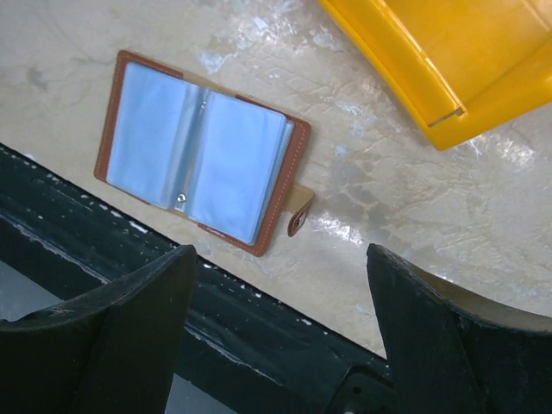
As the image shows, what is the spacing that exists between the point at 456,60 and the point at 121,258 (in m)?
0.289

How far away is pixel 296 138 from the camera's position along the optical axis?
0.221 m

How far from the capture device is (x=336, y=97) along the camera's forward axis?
0.219m

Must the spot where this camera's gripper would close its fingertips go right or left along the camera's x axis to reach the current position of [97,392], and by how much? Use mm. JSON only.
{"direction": "left", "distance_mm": 38}

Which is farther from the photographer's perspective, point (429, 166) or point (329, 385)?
point (329, 385)

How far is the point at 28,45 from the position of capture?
0.274 metres

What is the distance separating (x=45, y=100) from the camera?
0.924 ft

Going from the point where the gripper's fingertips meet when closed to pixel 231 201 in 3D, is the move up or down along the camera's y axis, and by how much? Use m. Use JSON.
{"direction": "up", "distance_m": 0.026}

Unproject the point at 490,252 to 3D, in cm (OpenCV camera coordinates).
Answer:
(13.2, 2.5, 21.4)

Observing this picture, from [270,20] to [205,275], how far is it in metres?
0.191

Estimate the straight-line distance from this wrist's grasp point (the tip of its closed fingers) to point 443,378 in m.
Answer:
0.084

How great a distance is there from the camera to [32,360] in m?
0.053

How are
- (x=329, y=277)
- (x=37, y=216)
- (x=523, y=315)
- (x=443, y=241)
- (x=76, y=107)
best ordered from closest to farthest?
1. (x=523, y=315)
2. (x=443, y=241)
3. (x=329, y=277)
4. (x=76, y=107)
5. (x=37, y=216)

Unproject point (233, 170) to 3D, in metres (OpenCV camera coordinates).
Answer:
(-0.034, -0.029, 0.237)

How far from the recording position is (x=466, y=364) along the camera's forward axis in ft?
0.223

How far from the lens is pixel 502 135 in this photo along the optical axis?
0.198 m

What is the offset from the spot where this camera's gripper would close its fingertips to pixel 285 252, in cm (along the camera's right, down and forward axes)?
(0.3, 1.2, 10.4)

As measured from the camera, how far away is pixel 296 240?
24.8 cm

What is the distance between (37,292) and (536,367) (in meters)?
0.393

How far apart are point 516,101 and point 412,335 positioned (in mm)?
108

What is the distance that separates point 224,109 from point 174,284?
0.475 feet

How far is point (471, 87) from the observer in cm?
19.4

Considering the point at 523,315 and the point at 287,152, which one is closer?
the point at 523,315

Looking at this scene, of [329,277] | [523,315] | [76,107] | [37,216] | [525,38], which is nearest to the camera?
[523,315]

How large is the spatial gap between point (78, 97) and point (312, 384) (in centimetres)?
29.6

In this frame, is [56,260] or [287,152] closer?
[287,152]

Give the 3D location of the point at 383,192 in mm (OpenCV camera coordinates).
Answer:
(66, -13, 224)
